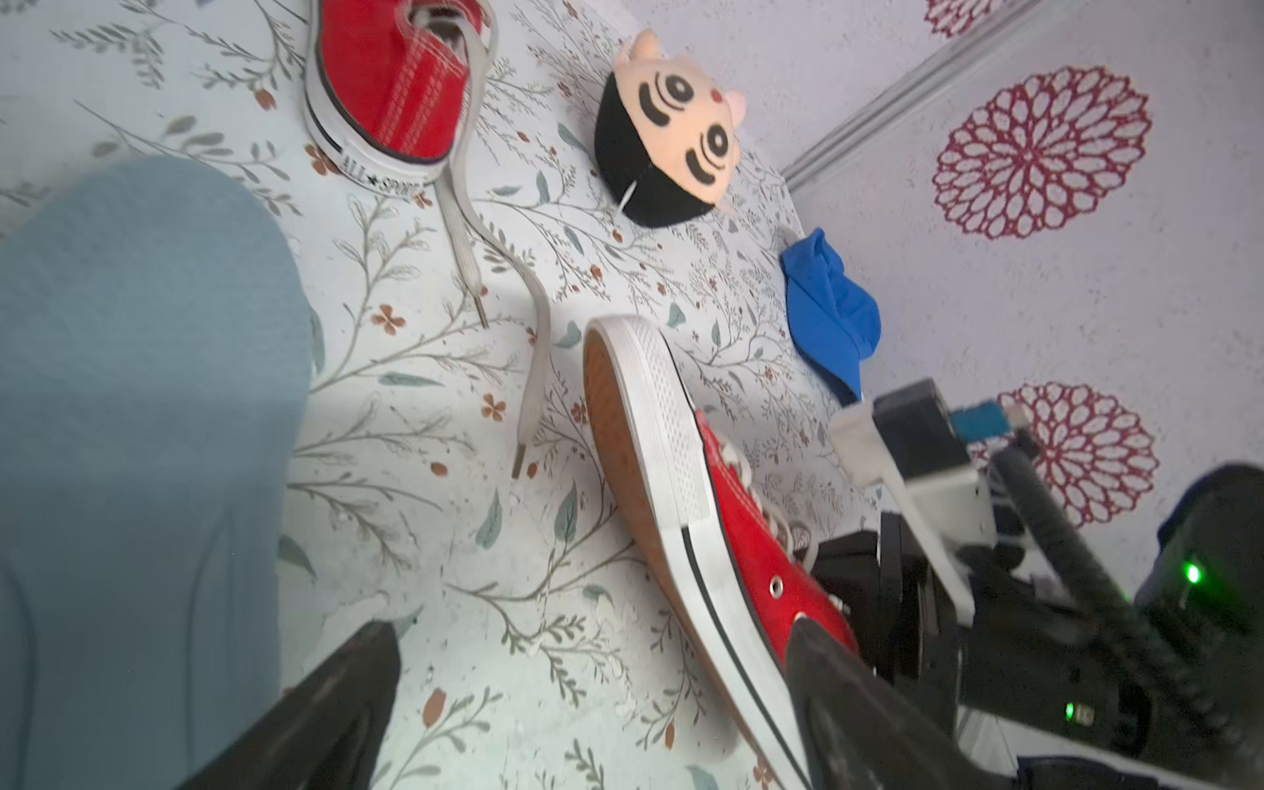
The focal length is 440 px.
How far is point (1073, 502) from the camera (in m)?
0.553
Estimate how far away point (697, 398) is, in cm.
33.8
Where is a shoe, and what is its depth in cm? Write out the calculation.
Location: (388, 58)
Edges: (304, 85), (462, 101)
Size in the image = sqrt((462 - 304)**2 + (101 - 85)**2) = 159 px
True size ~ 6.8 cm
Distance = focal length * true size / size in the image = 440 * 6.8 / 159 = 18.8 cm
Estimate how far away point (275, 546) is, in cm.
14.5
